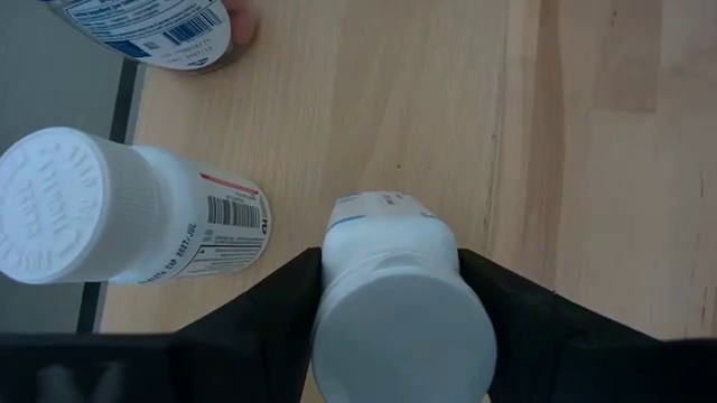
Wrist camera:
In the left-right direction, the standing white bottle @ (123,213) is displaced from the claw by 7.5 centimeters to the left.
